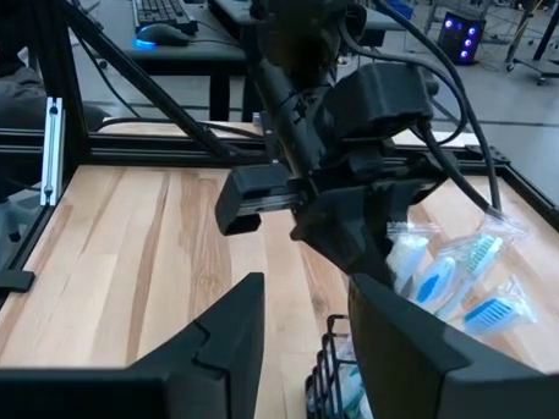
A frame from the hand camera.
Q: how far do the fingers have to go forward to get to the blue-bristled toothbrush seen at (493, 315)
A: 0.095 m
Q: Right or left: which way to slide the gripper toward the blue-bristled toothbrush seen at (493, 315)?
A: right
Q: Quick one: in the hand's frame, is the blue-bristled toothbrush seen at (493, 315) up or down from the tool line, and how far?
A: down by 0.073 m
